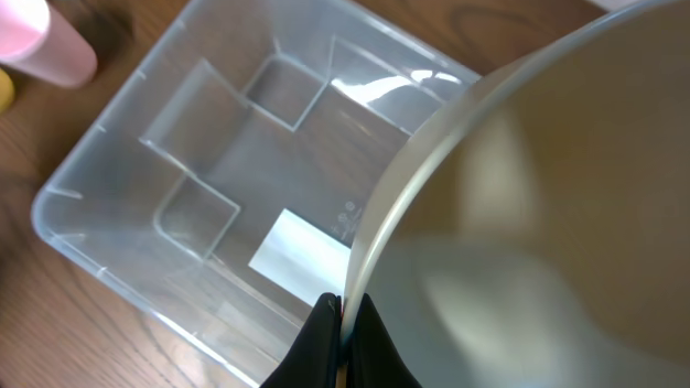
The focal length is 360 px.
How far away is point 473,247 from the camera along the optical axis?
0.461 feet

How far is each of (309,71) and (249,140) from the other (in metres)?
0.10

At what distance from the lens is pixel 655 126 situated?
0.406 feet

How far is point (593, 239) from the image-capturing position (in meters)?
0.14

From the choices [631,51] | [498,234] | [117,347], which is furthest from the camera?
[117,347]

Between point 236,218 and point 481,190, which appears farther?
point 236,218

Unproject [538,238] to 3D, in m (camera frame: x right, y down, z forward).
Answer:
(0.078, 0.018, 0.144)

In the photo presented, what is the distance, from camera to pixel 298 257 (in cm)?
37.6

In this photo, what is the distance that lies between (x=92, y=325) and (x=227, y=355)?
0.15 metres

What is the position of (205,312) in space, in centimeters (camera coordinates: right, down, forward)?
(-14.5, 12.3, 37.0)

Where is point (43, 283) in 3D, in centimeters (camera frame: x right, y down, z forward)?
(-32.2, 9.6, 37.5)

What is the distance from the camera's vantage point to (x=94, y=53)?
1.318 ft

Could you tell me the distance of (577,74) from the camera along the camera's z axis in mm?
113

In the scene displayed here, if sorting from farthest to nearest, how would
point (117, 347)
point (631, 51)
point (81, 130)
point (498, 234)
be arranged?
point (81, 130) → point (117, 347) → point (498, 234) → point (631, 51)

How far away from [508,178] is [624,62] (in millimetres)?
49

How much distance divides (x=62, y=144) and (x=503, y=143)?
462mm

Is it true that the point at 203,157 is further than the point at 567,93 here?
Yes

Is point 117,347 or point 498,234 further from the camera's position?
point 117,347

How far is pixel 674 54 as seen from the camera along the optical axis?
108 millimetres

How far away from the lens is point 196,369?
363 millimetres

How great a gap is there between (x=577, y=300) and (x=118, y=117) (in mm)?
303

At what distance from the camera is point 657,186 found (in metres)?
0.13

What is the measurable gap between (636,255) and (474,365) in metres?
0.08
